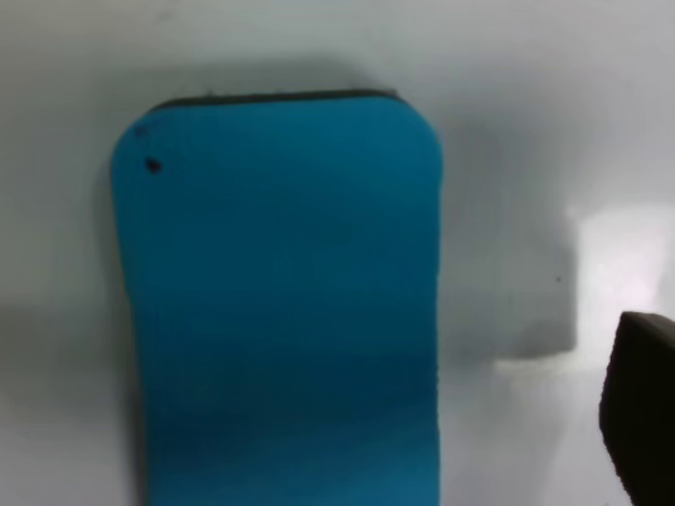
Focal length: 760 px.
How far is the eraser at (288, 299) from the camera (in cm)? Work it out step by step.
True size ≈ 5.3 cm
Endpoints: (130, 299), (437, 299)
Size in pixels = 437 - 130 = 307 px
Distance from the camera = focal length · true size / size in pixels = 760 · 5.3 / 307 = 13.1 cm
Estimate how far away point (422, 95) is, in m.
0.130
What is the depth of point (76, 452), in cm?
14.4
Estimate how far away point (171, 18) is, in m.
0.126
